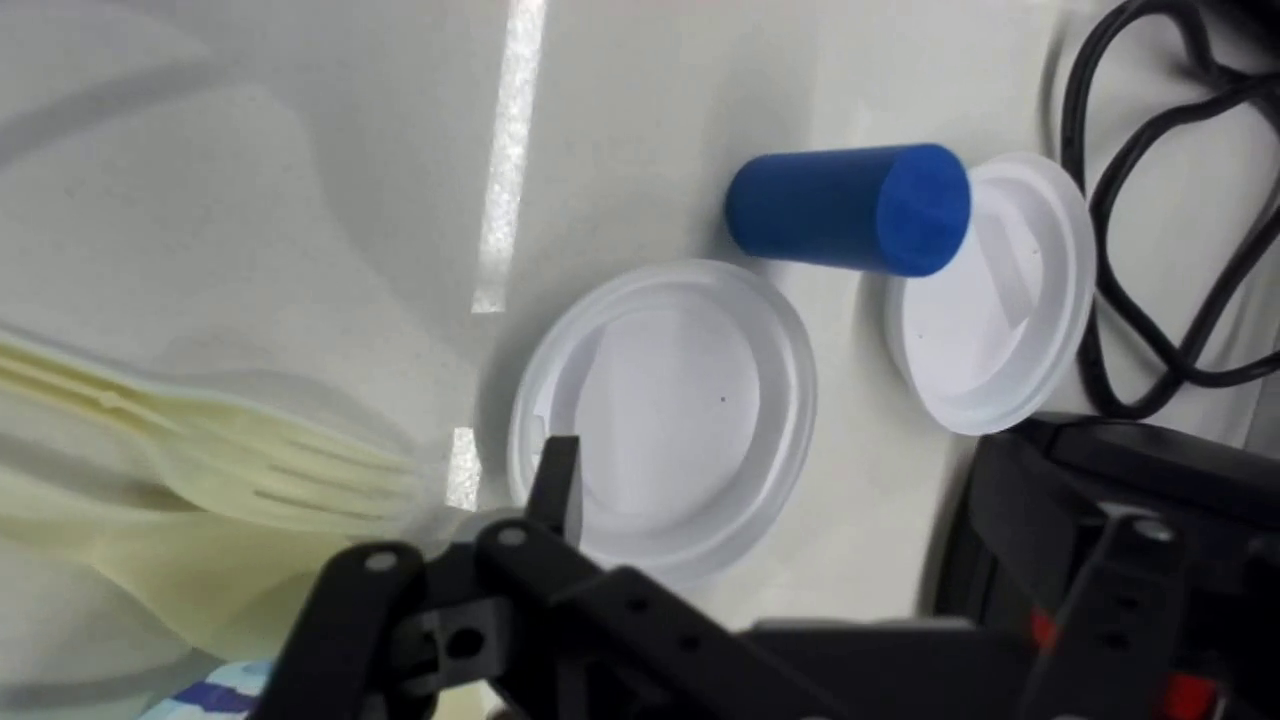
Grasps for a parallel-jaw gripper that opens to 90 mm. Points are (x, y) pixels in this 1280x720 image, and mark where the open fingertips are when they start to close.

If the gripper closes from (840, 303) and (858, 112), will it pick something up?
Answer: Yes

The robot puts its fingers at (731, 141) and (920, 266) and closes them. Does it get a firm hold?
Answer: Yes

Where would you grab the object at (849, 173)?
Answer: [[826, 307], [844, 106]]

